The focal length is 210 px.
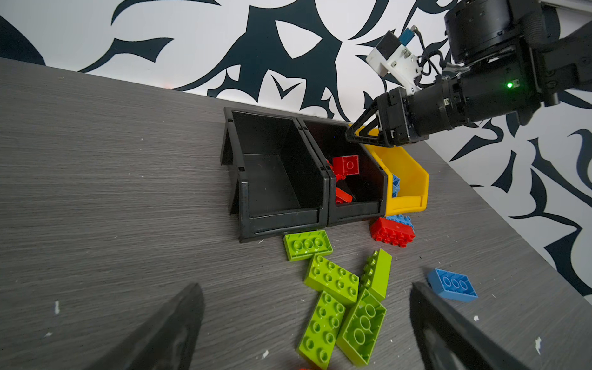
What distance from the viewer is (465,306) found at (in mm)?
333

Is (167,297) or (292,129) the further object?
(292,129)

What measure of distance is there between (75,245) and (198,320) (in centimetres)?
21.2

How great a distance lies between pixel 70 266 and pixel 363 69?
0.66 meters

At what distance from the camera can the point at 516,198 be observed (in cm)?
59.1

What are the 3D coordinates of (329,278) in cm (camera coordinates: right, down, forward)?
(4.3, 10.6, 26.6)

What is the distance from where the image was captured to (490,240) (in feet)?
1.58

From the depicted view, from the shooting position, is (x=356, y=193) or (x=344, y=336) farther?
(x=356, y=193)

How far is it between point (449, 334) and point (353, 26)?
599 millimetres

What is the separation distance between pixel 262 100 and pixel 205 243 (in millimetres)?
410

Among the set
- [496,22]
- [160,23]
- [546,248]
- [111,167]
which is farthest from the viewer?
[546,248]

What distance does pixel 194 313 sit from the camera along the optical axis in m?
0.09

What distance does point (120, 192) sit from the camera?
0.27 metres

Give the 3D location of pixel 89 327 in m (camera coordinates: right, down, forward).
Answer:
(-0.170, 0.109, 0.186)

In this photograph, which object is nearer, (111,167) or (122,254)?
(122,254)

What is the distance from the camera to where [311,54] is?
20.33 inches

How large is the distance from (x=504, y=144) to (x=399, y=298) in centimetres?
61.7

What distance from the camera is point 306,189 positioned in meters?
0.33

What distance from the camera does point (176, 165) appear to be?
1.060ft

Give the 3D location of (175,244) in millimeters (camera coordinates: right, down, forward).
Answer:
(-137, 63, 250)

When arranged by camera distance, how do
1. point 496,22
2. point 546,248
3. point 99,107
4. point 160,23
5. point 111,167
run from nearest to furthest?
point 496,22, point 111,167, point 99,107, point 160,23, point 546,248

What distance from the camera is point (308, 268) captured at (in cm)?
27.3

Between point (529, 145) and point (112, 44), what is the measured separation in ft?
3.34
